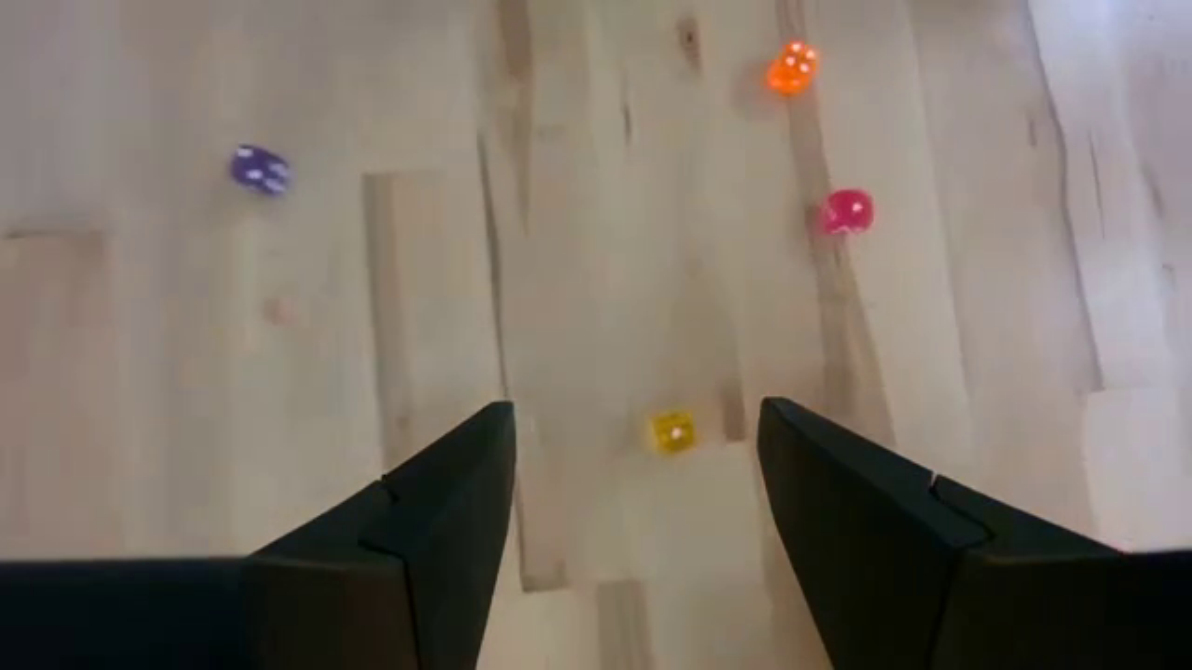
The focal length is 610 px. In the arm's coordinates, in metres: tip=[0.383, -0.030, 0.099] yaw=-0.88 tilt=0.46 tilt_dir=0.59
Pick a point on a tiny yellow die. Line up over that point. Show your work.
Tiny yellow die: at (673, 427)
Spot straight below the gripper: (607, 413)
Error right in the picture ≈ 0.024 m
Error up in the picture ≈ -0.004 m
Picture right, in the arm's axes = (cos(yaw), sin(yaw)) = (cos(-0.88), sin(-0.88)) = (0.637, -0.771)
Picture up, in the arm's axes = (-sin(yaw), cos(yaw)) = (0.771, 0.637)
Move = error right · picture right + error up · picture up = 0.024 · (0.637, -0.771) + (-0.004) · (0.771, 0.637) = (0.012, -0.021) m
Target = tip + move = (0.383, -0.030) + (0.012, -0.021) = (0.395, -0.051) m
Length of the move = √(0.012² + (-0.021)²) = 0.024 m
Lined up before moving (within 0.02 m)? 0.024 ≥ 0.02, so no
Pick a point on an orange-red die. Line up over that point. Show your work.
Orange-red die: at (792, 71)
Spot straight below the gripper: (607, 413)
Error right in the picture ≈ 0.069 m
Error up in the picture ≈ 0.127 m
Picture right, in the arm's axes = (cos(yaw), sin(yaw)) = (cos(-0.88), sin(-0.88)) = (0.637, -0.771)
Picture up, in the arm's axes = (-sin(yaw), cos(yaw)) = (0.771, 0.637)
Move = error right · picture right + error up · picture up = 0.069 · (0.637, -0.771) + 0.127 · (0.771, 0.637) = (0.142, 0.028) m
Target = tip + move = (0.383, -0.030) + (0.142, 0.028) = (0.525, -0.002) m
Length of the move = √(0.142² + 0.028²) = 0.145 m
Lined up before moving (within 0.02 m)? 0.145 ≥ 0.02, so no
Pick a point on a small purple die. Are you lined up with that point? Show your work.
Small purple die: at (257, 166)
Spot straight below the gripper: (607, 413)
Error right in the picture ≈ -0.120 m
Error up in the picture ≈ 0.084 m
Picture right, in the arm's axes = (cos(yaw), sin(yaw)) = (cos(-0.88), sin(-0.88)) = (0.637, -0.771)
Picture up, in the arm's axes = (-sin(yaw), cos(yaw)) = (0.771, 0.637)
Move = error right · picture right + error up · picture up = -0.120 · (0.637, -0.771) + 0.084 · (0.771, 0.637) = (-0.012, 0.146) m
Target = tip + move = (0.383, -0.030) + (-0.012, 0.146) = (0.371, 0.116) m
Length of the move = √((-0.012)² + 0.146²) = 0.146 m
Lined up (within 0.02 m)? 0.146 ≥ 0.02, so no
